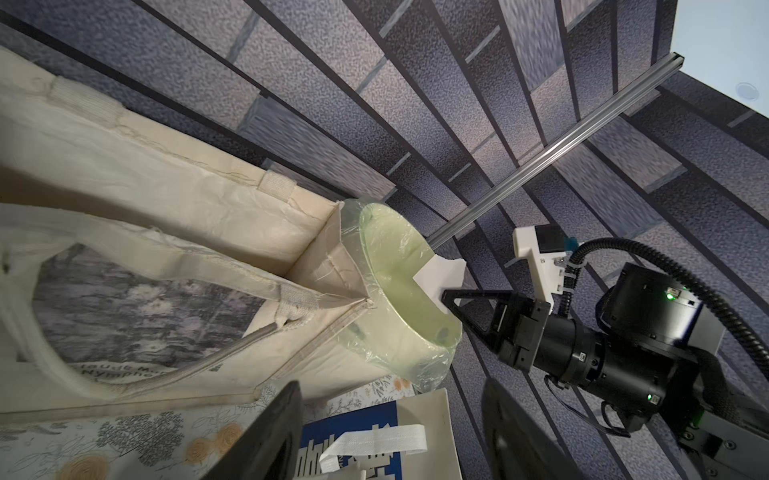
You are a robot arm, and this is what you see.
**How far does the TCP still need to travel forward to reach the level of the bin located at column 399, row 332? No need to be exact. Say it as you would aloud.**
one hundred ninety-seven millimetres

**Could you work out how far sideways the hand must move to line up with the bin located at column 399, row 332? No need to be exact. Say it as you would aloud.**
fourteen millimetres to the right

